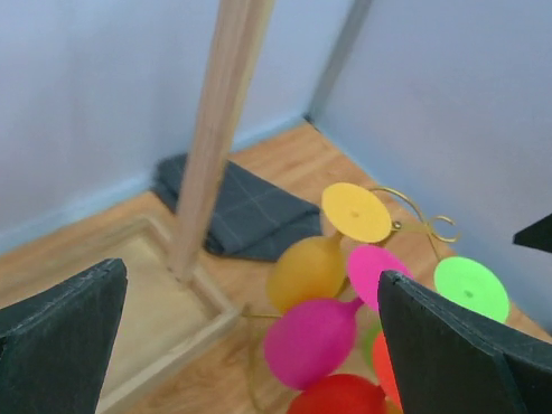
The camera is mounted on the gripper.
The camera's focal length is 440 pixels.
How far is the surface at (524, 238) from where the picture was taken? 50.5 cm
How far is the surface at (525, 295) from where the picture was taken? 94.4 cm
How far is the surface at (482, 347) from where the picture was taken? 8.4 cm
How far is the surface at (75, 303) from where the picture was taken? 10.4 cm
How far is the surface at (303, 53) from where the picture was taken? 93.7 cm
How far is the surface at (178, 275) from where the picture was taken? 67.8 cm
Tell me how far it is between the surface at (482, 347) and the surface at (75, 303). 9.1 cm
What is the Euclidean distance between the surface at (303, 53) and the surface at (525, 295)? 69.6 cm
